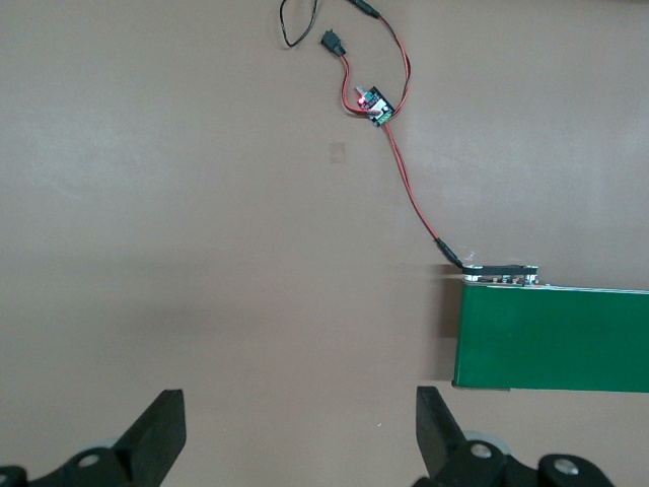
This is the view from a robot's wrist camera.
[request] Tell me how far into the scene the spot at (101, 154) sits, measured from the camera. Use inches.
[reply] Roughly 22.5in from the viewpoint.
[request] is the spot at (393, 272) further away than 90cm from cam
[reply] no
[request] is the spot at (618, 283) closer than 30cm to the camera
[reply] no
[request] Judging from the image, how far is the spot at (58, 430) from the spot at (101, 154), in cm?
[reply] Estimated: 44.1cm.
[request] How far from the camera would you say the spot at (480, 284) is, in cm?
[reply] The camera is 54.8cm from the spot at (480, 284).
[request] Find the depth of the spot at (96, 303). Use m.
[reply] About 0.598m from the camera.
